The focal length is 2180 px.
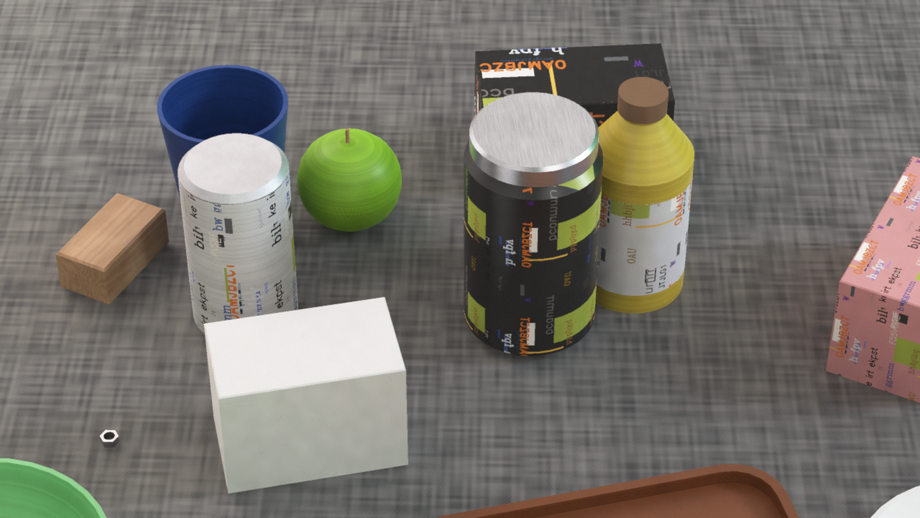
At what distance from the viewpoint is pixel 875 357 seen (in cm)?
131.0

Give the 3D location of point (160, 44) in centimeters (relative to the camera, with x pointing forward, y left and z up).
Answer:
(159.7, 21.9, 15.7)

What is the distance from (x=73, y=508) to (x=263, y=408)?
118 mm

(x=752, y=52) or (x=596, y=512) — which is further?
(x=752, y=52)

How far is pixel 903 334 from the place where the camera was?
1288mm

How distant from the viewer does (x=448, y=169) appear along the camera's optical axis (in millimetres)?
1486

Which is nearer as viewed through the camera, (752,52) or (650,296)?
(650,296)

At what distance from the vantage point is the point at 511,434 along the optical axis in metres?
1.296

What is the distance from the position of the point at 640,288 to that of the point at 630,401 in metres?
0.082

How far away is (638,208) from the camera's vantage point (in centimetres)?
132.0

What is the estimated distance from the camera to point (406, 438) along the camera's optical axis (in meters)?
1.261

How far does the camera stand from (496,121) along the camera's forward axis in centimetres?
128.0

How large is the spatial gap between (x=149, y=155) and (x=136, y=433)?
10.51 inches

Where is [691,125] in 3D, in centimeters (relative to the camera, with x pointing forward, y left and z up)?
(152.3, -16.2, 9.3)

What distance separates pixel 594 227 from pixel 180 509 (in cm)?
29.5

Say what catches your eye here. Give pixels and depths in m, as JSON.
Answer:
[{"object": "nut", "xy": [109, 435], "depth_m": 1.293}, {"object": "jar", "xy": [531, 223], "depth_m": 1.269}]

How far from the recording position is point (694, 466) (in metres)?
1.276

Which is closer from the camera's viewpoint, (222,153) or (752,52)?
(222,153)
